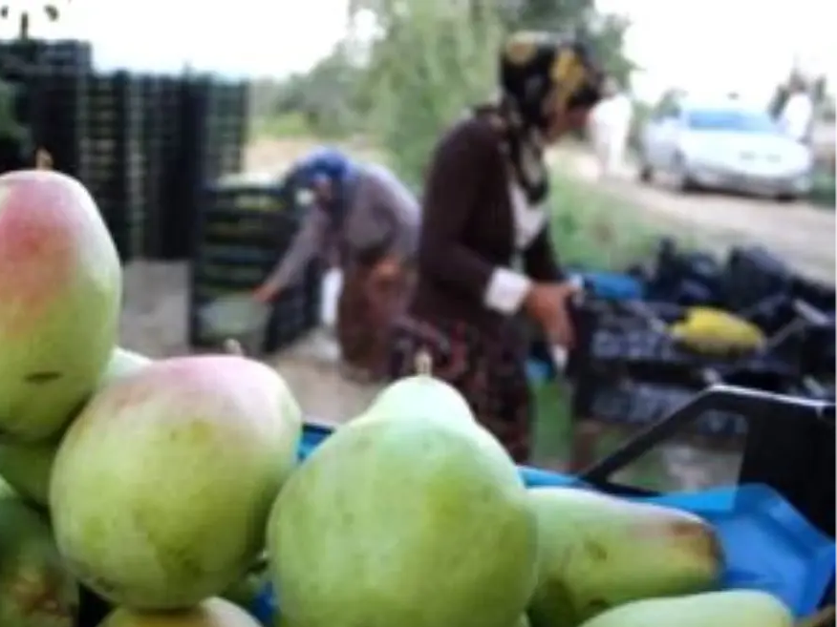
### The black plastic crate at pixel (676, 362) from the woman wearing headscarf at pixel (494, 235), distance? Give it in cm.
61.3 cm

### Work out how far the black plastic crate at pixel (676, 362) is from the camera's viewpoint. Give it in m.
4.838 m

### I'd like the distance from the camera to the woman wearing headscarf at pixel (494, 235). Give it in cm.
454.0 cm

